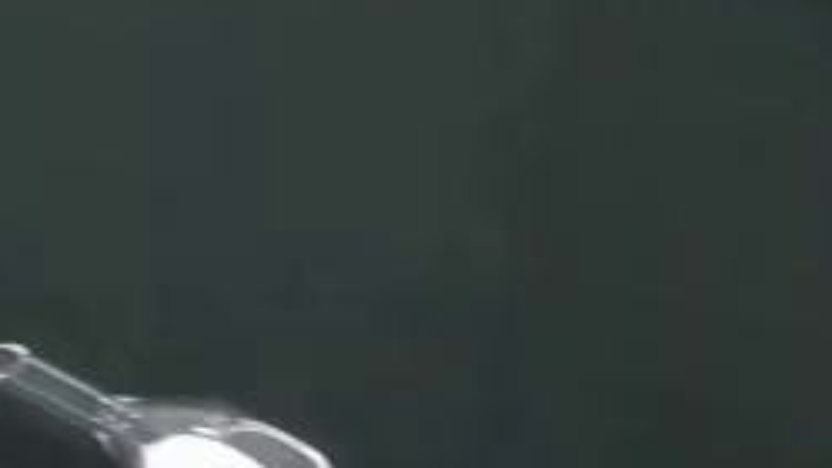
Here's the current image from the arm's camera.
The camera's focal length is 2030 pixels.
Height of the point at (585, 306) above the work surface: 0.0 centimetres.
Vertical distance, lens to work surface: 48.8 centimetres.
